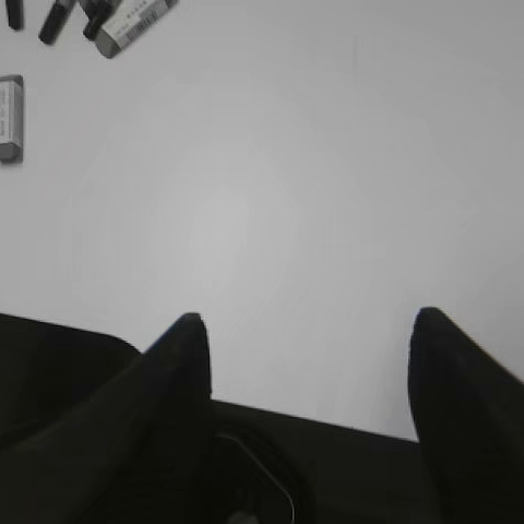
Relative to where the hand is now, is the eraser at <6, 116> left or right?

left

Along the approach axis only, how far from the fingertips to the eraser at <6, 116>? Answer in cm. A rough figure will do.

around 24 centimeters

